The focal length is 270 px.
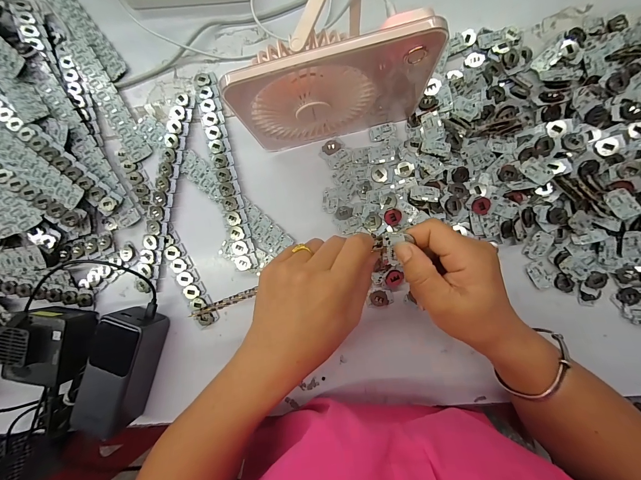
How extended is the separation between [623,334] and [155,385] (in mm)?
577

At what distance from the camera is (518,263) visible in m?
0.299

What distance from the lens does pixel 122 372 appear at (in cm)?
28.9

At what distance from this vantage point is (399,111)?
31.9cm

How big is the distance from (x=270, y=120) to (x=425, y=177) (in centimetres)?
17.5

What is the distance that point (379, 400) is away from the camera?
1.019ft

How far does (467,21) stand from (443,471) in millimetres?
441

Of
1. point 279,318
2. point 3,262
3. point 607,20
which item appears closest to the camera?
point 279,318

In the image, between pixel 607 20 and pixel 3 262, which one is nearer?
pixel 607 20

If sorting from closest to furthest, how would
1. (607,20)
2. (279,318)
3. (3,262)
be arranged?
(279,318), (607,20), (3,262)

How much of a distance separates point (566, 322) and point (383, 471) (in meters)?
0.258

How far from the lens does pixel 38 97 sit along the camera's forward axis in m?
0.336

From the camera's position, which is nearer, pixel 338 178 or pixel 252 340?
pixel 252 340

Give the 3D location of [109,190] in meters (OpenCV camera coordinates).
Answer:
(-0.261, -0.062, 0.336)

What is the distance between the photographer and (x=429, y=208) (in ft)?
0.970

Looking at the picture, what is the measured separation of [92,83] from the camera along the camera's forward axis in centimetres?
34.7

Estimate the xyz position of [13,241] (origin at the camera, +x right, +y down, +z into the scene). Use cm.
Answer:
(-38.0, 0.2, 33.7)

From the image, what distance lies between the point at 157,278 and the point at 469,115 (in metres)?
0.406

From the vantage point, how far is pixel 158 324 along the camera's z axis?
0.321 m

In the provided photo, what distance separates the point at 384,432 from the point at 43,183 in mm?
449

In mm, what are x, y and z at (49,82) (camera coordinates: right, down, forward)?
(-342, -199, 343)

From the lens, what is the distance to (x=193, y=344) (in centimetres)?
33.7

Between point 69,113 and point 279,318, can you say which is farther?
point 69,113
